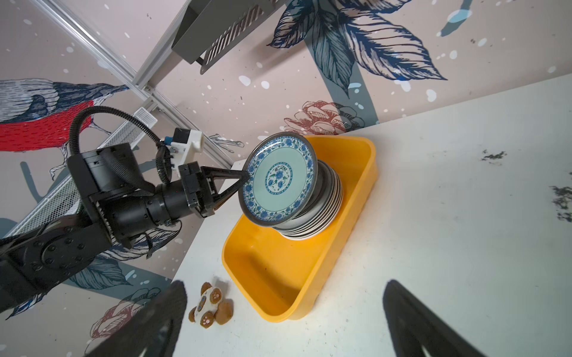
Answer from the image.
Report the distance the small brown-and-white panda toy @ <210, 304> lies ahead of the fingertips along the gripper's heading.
0.214 m.
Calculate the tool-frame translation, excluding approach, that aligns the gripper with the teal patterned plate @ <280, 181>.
0.004 m to the left, then 0.069 m down.
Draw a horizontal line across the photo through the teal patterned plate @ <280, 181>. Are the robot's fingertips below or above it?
Below.
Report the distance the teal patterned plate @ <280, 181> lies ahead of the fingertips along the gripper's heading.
0.230 m.
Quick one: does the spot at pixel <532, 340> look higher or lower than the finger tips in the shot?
Lower.
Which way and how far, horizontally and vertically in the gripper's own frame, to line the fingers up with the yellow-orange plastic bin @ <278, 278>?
0.009 m to the left, then 0.274 m down.
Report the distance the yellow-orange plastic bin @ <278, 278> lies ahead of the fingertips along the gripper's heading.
0.217 m.
